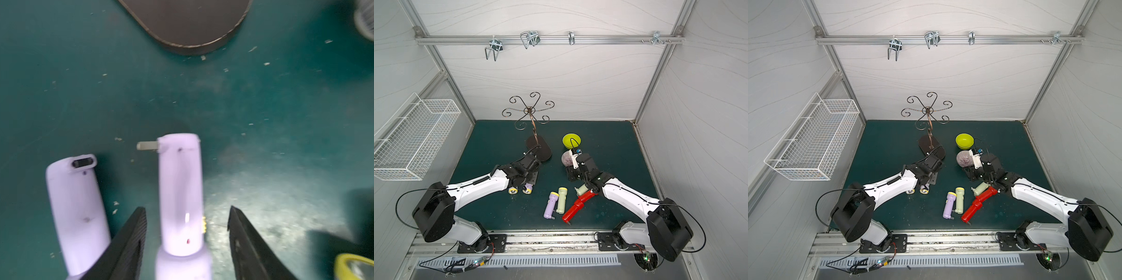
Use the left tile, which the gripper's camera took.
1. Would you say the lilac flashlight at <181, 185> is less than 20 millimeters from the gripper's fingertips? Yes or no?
no
